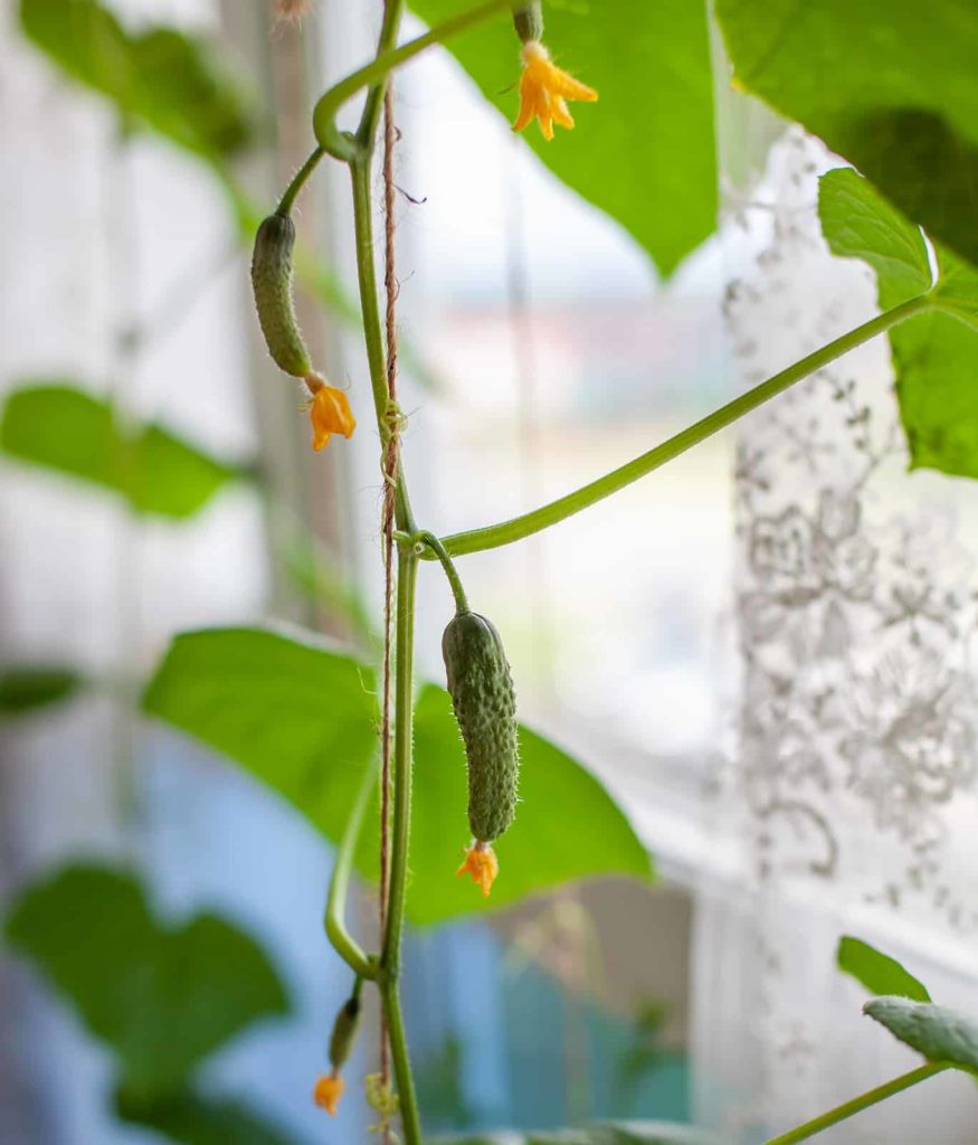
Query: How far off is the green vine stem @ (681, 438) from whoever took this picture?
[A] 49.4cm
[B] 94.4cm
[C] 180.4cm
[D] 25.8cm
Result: [A] 49.4cm
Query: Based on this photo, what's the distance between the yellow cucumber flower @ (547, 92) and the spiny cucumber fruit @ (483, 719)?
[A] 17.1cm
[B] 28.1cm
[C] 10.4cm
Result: [A] 17.1cm
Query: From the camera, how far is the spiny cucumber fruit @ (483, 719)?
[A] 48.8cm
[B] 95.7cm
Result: [A] 48.8cm
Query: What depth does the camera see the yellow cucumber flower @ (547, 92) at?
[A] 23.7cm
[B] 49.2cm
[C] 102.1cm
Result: [B] 49.2cm
